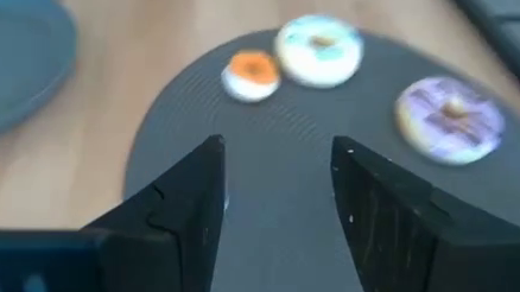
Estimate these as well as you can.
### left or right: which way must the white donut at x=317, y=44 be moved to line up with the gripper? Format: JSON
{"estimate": "left"}

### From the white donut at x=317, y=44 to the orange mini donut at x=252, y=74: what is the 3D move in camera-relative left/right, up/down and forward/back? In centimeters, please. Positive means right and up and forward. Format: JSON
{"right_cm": -6.2, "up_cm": -3.0, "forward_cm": -2.5}

